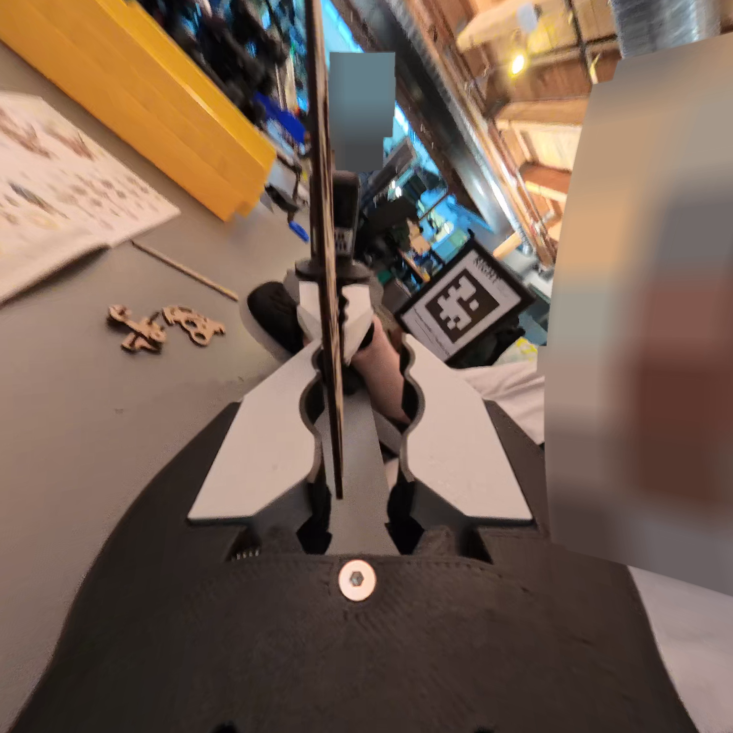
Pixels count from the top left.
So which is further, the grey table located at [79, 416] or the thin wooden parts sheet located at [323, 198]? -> the grey table
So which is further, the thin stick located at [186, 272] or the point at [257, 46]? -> the point at [257, 46]
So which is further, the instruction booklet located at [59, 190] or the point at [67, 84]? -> the point at [67, 84]
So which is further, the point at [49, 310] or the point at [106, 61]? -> the point at [106, 61]
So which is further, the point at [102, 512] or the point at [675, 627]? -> the point at [675, 627]
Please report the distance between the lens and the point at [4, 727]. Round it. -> ~0.10 meters
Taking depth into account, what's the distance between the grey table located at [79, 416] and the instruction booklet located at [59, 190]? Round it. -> ~0.21 meters
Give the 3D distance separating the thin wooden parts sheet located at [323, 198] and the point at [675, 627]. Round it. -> ~0.36 meters
